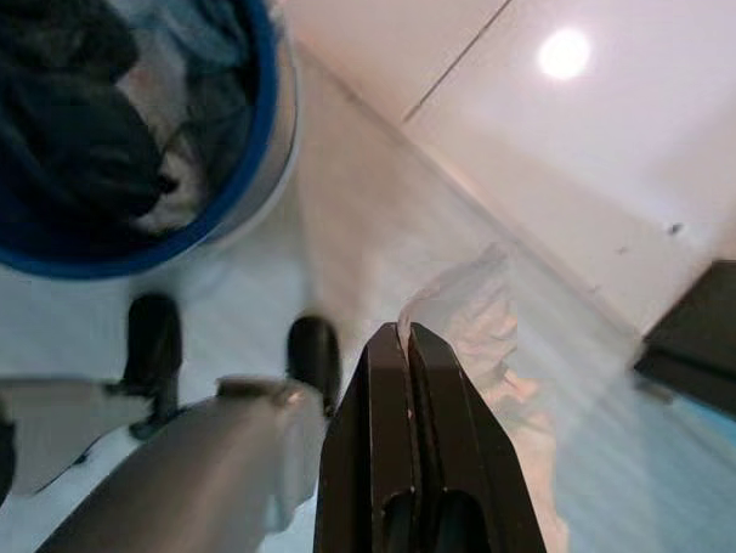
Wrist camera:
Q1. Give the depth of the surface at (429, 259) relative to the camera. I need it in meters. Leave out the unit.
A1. 0.64

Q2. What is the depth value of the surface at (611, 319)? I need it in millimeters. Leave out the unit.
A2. 657

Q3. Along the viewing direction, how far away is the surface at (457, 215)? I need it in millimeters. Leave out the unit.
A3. 638

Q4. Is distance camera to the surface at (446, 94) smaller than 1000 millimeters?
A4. Yep

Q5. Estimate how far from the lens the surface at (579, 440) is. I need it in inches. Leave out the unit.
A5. 26

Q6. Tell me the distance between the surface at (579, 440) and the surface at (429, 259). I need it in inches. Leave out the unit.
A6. 13

